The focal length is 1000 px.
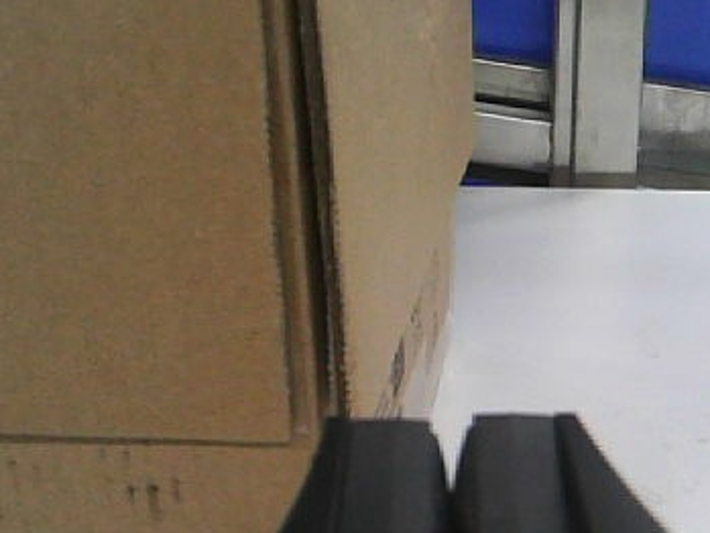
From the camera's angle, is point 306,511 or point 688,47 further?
point 688,47

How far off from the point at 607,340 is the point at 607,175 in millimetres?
271

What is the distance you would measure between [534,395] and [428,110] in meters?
0.192

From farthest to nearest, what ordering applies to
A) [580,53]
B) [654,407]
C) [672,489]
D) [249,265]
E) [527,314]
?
[580,53]
[527,314]
[654,407]
[672,489]
[249,265]

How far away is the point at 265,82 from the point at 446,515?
0.461 feet

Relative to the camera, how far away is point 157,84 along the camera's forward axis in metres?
0.218

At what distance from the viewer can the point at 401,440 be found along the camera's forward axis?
10.3 centimetres

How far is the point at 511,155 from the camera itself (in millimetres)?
792

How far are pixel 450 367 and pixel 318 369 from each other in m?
0.278

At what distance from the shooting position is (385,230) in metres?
0.289

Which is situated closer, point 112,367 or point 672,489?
point 112,367

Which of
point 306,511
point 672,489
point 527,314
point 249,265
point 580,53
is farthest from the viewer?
point 580,53

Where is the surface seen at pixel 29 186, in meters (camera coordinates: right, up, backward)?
(-0.072, 0.018, -0.232)

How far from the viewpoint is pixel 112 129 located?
0.223m

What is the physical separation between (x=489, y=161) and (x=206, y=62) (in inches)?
23.64

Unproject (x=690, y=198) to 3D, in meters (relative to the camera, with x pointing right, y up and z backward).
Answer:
(0.243, 0.049, -0.713)

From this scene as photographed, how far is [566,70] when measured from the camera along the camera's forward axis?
75.2 centimetres

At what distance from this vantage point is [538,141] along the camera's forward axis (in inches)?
30.80

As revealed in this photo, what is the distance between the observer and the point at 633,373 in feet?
1.662

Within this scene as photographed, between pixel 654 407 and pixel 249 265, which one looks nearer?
pixel 249 265

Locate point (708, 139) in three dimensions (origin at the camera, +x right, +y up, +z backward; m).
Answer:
(0.290, 0.104, -0.802)

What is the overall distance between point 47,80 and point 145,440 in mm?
92

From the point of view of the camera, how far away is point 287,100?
0.220m
